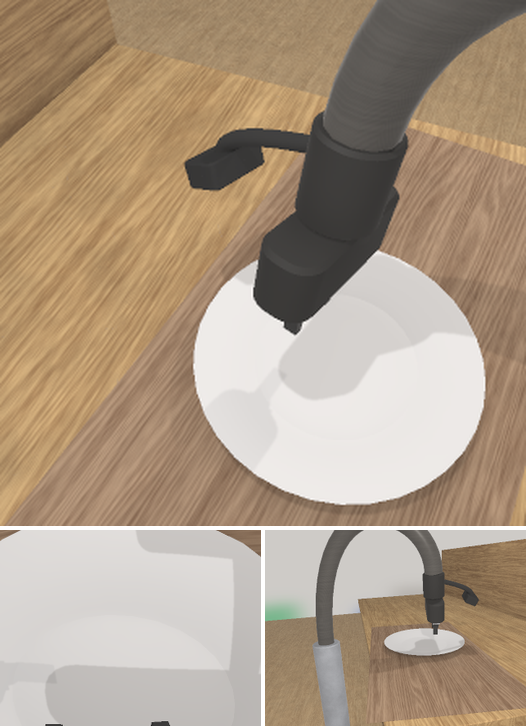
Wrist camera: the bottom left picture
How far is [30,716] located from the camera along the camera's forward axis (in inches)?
7.61

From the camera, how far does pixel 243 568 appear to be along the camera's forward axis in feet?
0.406

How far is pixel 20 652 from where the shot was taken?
0.169 meters

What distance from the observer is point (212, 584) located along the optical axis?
13.3cm
